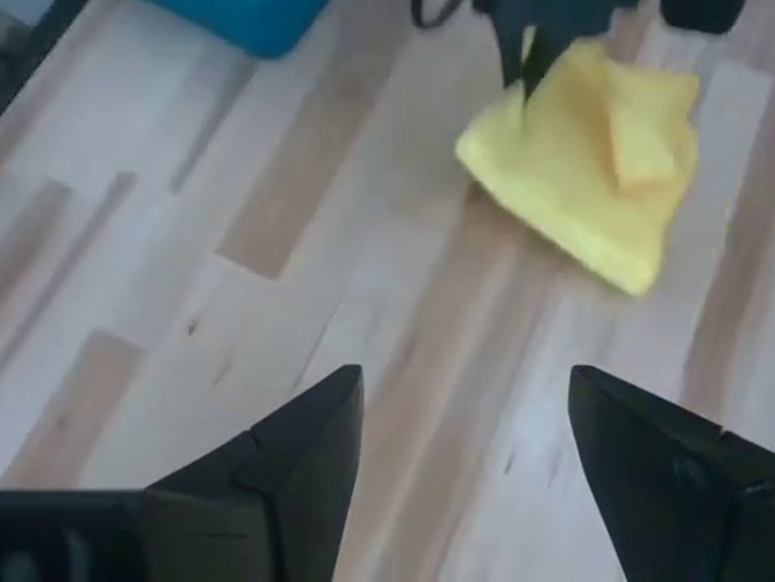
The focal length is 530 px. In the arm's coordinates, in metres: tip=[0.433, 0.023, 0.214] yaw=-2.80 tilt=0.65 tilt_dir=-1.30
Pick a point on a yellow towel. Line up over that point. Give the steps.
Yellow towel: at (582, 159)
Spot straight below the gripper: (414, 429)
Offset right in the image ≈ 0.105 m
Offset up in the image ≈ 0.167 m
Image right, in the arm's axes = (cos(yaw), sin(yaw)) = (cos(-2.80), sin(-2.80)) = (-0.942, -0.335)
Image up, in the arm's axes = (-sin(yaw), cos(yaw)) = (0.335, -0.942)
Move = offset right · image right + offset up · image up = 0.105 · (-0.942, -0.335) + 0.167 · (0.335, -0.942) = (-0.043, -0.192) m
Goal = tip + move = (0.433, 0.023) + (-0.043, -0.192) = (0.390, -0.169) m
Length of the move = √((-0.043)² + (-0.192)²) = 0.197 m
Lined up already (within 0.02 m)? 0.197 ≥ 0.02, so no
